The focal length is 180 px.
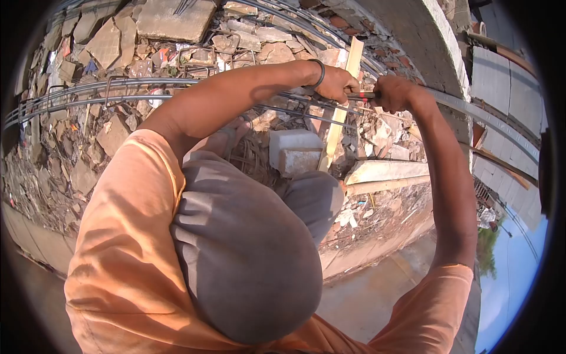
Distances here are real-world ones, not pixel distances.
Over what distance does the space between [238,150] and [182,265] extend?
46.6 cm

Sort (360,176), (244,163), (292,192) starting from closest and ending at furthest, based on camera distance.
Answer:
1. (292,192)
2. (244,163)
3. (360,176)

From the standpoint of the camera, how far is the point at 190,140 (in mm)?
193

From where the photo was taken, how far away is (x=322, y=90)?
28.2 centimetres

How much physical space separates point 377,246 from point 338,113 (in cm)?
172.6

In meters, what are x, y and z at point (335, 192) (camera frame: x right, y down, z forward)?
(0.129, 0.041, 0.379)

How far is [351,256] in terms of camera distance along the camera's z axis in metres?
1.410

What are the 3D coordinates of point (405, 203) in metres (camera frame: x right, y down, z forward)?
(1.037, 0.241, 1.173)

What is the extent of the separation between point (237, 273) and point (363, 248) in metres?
1.696

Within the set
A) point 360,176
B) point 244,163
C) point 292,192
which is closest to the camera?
point 292,192

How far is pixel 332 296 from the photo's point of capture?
4.395ft

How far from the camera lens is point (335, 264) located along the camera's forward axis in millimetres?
1341

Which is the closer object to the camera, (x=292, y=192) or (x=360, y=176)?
(x=292, y=192)

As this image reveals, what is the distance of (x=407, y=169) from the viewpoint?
2.819 ft

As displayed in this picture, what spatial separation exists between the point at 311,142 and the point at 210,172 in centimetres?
40.2

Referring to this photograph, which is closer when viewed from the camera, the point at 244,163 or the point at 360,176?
the point at 244,163

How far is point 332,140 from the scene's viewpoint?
471mm

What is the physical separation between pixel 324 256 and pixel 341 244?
0.159 meters

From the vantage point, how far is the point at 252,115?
0.497 m

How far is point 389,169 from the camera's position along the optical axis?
756 mm

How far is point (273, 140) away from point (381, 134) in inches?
16.44

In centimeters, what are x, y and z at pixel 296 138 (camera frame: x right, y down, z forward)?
(5.4, -9.7, 49.3)
